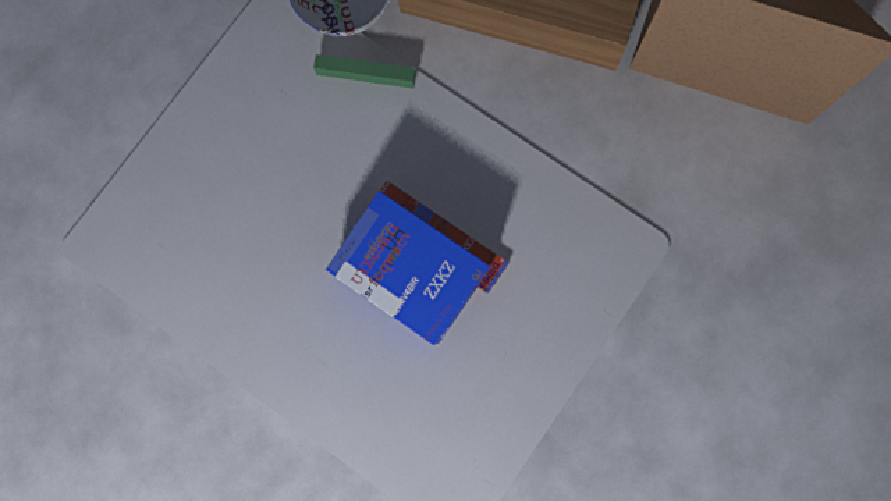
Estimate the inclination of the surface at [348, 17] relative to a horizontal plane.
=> 0 deg
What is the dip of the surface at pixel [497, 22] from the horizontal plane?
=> 90 deg
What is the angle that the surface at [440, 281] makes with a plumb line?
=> 81 deg
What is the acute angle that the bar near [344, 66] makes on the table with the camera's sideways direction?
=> 9 deg
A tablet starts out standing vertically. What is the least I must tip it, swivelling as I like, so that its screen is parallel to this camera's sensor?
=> 80 deg
